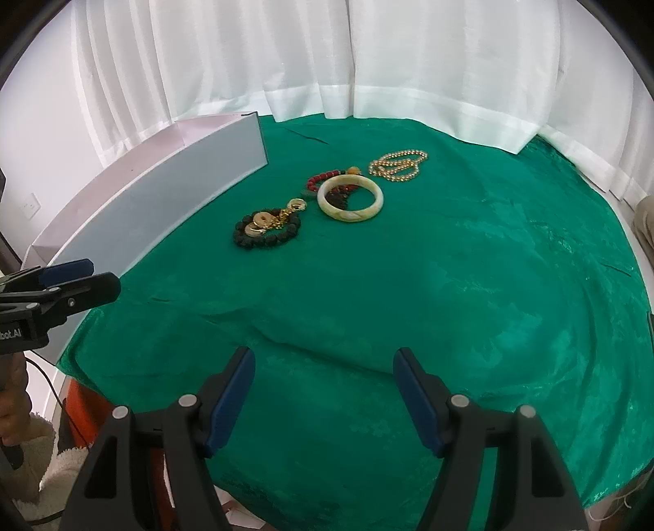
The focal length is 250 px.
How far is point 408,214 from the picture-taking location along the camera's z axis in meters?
0.264

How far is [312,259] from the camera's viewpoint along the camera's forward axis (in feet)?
0.770

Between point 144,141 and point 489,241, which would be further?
point 144,141

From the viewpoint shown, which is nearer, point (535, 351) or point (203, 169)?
point (535, 351)

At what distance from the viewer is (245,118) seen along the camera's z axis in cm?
30.1

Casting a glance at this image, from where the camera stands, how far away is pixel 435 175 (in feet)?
1.022

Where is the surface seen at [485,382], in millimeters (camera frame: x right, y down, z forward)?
(117, 72, 145)

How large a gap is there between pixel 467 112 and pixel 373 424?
1.805 feet

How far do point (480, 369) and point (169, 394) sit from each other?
242 millimetres

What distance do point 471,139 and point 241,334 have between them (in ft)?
1.798

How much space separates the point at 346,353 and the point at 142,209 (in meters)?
0.297

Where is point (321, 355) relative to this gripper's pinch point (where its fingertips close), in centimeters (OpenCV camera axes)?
(-0.4, 1.6, 4.6)

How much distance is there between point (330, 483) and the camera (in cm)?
12.0

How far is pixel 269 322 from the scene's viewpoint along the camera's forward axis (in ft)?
0.637

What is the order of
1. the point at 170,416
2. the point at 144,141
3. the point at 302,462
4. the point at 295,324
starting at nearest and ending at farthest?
1. the point at 170,416
2. the point at 302,462
3. the point at 295,324
4. the point at 144,141

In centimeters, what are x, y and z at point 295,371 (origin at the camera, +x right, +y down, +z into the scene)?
(-2.1, 6.2, 17.0)

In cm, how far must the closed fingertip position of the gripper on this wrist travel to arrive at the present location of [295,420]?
6.1

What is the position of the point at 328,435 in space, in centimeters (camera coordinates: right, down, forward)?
(0.2, 9.8, 14.0)

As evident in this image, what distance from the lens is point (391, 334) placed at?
180 mm

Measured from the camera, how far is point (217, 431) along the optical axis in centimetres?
6.4

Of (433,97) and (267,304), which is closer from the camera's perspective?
(267,304)

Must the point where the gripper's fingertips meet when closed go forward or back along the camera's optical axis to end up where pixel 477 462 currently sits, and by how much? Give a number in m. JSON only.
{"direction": "back", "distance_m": 0.085}

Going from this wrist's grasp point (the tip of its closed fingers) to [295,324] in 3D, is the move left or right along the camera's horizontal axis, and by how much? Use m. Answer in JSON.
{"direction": "left", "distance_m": 0.023}

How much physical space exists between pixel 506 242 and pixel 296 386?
0.842 feet

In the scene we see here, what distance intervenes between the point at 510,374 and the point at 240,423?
20.1 cm

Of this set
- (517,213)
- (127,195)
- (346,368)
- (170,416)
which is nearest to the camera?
(170,416)

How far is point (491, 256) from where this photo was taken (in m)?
0.214
